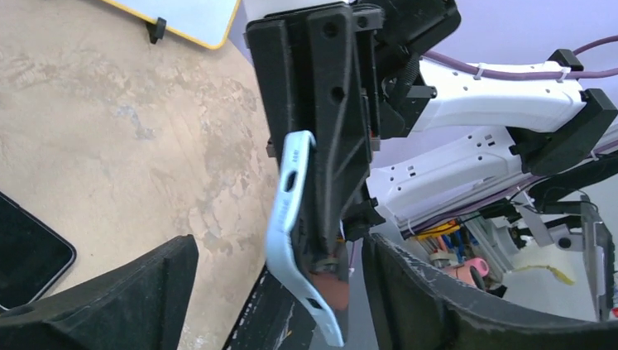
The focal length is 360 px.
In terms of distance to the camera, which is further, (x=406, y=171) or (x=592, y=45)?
(x=592, y=45)

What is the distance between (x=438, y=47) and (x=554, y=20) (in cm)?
18.5

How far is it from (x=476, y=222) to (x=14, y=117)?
142.2 cm

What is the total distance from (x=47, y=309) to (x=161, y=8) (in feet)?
1.916

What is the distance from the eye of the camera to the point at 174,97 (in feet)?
1.773

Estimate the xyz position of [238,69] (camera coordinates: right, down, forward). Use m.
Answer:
(-0.140, -0.208, 0.705)

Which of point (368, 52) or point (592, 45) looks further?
point (592, 45)

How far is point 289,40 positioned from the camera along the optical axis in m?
0.192

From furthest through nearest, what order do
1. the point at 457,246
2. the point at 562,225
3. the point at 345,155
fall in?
the point at 457,246, the point at 562,225, the point at 345,155

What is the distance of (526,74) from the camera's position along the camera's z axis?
36.9cm

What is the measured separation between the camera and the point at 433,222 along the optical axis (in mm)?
860

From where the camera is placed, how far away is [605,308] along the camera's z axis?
591 millimetres

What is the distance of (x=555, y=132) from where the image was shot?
405 millimetres

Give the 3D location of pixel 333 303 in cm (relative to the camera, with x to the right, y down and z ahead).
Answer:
(1.3, 6.9, 18.9)

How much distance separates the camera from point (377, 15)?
0.195 m

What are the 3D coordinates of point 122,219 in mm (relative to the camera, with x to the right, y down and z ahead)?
(-208, 50, 388)

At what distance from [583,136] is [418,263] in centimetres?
39.1

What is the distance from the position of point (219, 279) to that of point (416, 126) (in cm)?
30.0

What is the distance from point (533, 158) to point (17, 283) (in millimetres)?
545

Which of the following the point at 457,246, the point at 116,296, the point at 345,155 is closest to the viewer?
the point at 116,296

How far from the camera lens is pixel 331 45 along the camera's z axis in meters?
0.184

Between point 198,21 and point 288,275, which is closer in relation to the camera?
point 288,275

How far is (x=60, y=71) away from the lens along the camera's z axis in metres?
0.417
